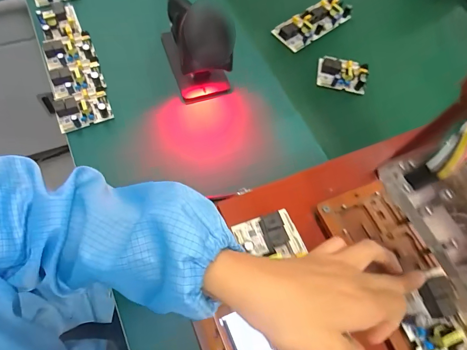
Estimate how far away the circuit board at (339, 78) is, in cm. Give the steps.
Endpoints: (317, 70), (367, 80)
Actual size ≈ 8.9 cm
Size in the image = √((367 - 317)² + (80 - 70)²) = 51 px
Focal length ≈ 310 px
Depth = focal length · actual size / size in the image = 310 · 8.9 / 51 = 54.1 cm
